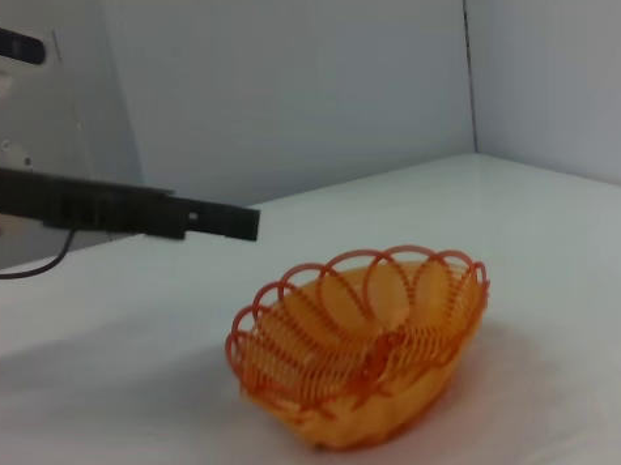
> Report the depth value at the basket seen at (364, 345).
18.2 in
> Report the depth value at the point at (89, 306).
25.8 in
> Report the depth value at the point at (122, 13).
32.4 in
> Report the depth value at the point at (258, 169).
35.6 in
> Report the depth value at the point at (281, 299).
18.5 in
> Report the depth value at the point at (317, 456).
15.2 in
